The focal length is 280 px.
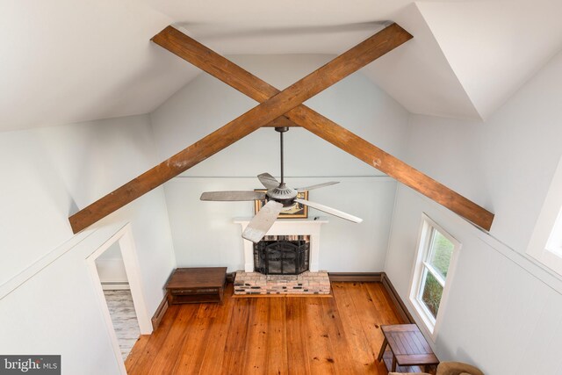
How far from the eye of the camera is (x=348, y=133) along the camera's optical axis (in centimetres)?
209

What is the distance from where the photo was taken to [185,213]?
14.6 ft

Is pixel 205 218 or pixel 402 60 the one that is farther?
pixel 205 218

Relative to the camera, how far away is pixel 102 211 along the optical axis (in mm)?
2316

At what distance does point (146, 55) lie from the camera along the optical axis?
226cm

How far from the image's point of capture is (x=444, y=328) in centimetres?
313

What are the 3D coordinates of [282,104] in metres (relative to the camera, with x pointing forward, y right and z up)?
(2.04, 0.01, 0.61)

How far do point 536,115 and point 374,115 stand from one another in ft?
6.90

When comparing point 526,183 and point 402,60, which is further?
point 402,60

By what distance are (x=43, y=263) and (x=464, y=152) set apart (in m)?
3.83

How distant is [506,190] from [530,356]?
4.06 feet

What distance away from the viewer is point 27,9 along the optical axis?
1206mm

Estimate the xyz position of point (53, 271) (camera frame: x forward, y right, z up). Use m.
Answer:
(2.21, -1.83, -0.68)

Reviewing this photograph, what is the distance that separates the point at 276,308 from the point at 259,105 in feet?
11.2

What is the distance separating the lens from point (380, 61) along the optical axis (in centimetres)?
294

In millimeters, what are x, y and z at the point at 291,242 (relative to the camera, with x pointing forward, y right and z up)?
(4559, 167, -915)

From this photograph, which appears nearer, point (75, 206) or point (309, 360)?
point (75, 206)

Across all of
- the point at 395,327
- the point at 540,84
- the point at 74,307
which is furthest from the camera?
the point at 395,327

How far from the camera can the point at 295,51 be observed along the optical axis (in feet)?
10.7

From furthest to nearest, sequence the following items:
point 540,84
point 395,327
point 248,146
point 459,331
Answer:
point 248,146, point 395,327, point 459,331, point 540,84

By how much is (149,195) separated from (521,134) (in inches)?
162

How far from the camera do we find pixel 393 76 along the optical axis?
310 cm

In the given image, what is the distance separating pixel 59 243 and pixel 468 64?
3.47 m
